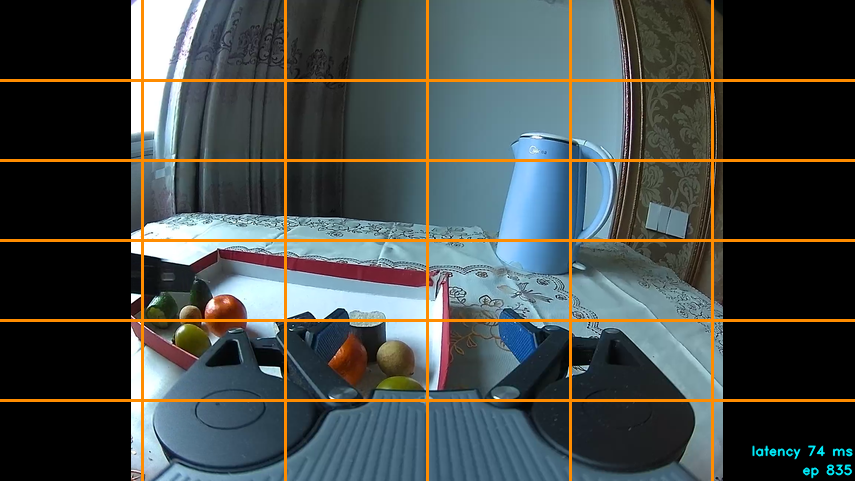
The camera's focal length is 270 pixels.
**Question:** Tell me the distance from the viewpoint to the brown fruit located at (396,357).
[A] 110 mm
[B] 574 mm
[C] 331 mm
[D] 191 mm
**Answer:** [D]

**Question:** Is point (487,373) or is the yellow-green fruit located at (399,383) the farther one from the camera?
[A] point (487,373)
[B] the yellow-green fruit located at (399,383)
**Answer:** [A]

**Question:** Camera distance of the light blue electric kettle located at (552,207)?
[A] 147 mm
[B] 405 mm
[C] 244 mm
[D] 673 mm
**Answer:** [B]

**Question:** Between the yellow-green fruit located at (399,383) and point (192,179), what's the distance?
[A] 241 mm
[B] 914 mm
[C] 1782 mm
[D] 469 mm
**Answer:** [B]

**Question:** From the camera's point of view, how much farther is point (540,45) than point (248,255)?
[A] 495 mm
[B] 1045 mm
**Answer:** [A]

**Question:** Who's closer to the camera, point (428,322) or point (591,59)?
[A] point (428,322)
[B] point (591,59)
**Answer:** [A]

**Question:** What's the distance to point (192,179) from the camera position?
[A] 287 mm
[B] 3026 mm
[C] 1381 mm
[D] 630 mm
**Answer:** [D]

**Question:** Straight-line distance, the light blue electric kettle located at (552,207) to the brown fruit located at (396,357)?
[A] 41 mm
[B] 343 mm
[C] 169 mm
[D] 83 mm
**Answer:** [B]

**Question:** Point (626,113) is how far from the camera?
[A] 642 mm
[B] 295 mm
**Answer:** [A]

